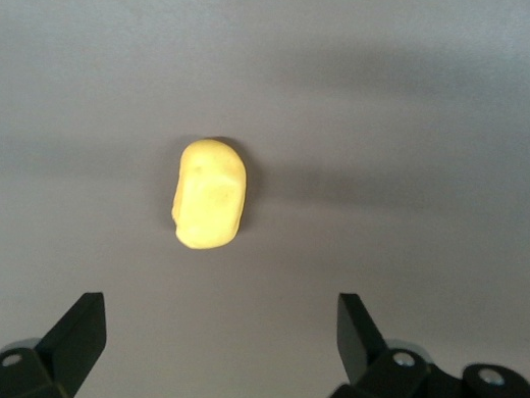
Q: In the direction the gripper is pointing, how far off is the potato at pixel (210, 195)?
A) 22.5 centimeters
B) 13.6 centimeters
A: B
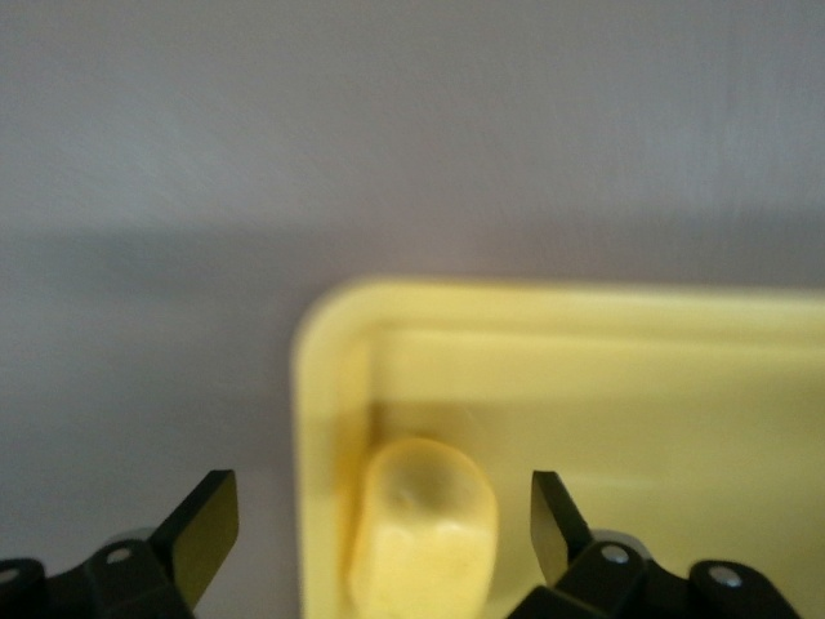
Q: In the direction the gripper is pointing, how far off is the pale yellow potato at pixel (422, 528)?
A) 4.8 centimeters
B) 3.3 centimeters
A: B
